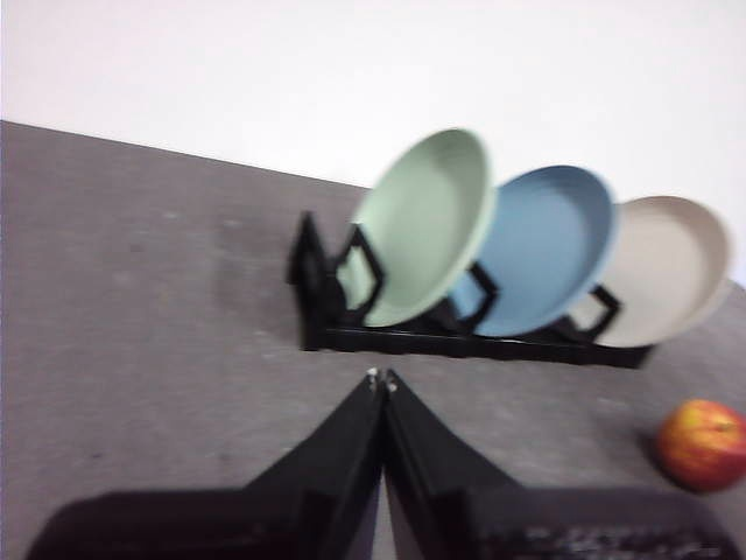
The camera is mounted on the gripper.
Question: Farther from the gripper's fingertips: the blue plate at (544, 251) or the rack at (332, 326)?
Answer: the blue plate

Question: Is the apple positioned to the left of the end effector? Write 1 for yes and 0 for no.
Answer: 0

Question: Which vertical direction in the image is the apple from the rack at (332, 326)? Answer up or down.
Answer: down

